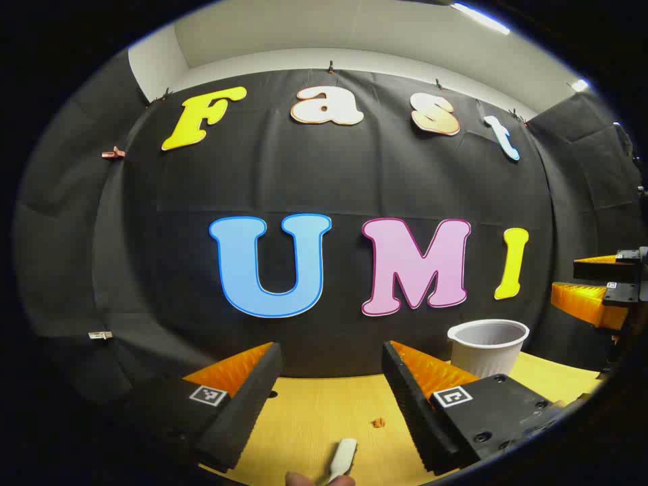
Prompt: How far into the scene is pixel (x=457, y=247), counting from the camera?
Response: ~61.6 centimeters.

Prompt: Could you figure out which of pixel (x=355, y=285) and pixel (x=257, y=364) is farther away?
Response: Pixel (x=355, y=285).

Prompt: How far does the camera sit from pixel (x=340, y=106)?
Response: ~65.4 centimeters.

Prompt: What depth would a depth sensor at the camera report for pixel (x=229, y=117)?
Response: ~62.8 centimeters.

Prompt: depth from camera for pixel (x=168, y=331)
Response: ~56.8 centimeters.

